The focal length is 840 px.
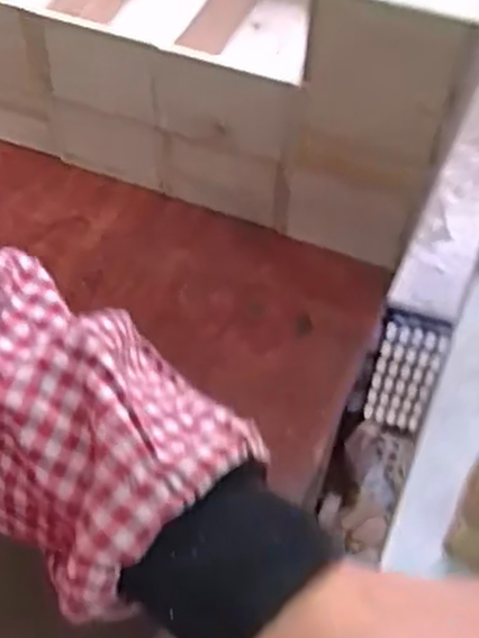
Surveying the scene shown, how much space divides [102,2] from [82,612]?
73.9cm

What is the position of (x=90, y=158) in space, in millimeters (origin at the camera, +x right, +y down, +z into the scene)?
(-158, -168, 892)

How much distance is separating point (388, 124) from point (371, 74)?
5.1 centimetres

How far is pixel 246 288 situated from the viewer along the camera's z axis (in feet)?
2.645

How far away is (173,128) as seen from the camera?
0.804 metres

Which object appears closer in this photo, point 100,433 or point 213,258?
point 100,433

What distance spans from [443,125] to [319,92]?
102mm

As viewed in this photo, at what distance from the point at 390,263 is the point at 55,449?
60.6cm

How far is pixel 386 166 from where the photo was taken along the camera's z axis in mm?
743

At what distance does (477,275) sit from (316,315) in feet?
0.892

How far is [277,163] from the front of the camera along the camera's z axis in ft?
2.584

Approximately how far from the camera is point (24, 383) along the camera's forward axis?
26.7 cm

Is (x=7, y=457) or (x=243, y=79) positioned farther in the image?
(x=243, y=79)

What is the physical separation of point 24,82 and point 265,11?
269mm

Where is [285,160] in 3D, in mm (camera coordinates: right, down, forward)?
(40, -143, 780)

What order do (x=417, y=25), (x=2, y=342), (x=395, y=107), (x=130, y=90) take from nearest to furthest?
(x=2, y=342)
(x=417, y=25)
(x=395, y=107)
(x=130, y=90)

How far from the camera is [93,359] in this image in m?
0.270

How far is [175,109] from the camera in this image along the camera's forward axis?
30.84 inches

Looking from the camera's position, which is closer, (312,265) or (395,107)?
(395,107)

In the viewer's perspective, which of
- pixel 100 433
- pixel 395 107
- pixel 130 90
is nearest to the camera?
pixel 100 433

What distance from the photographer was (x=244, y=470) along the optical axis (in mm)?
273

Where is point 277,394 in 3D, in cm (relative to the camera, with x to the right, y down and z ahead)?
(3.3, 6.8, 74.4)

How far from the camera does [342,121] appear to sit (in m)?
0.718
